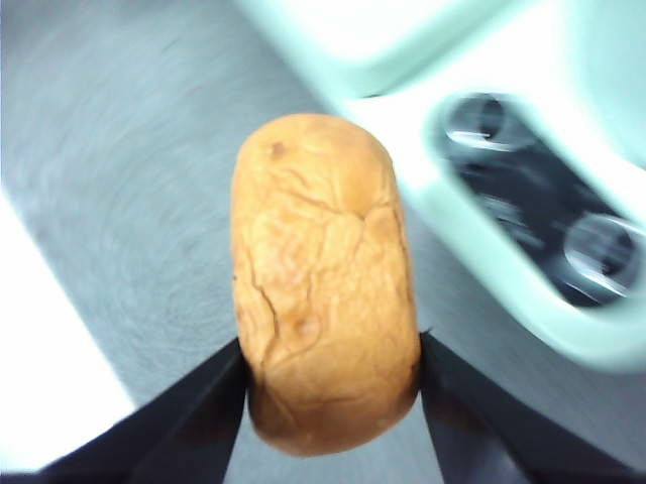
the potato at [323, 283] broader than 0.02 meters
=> yes
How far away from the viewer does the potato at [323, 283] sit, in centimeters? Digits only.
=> 9.9
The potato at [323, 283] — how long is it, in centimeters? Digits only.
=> 8.0
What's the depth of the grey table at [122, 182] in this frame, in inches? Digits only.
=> 12.4
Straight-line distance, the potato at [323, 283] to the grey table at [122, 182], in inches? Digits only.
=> 10.4
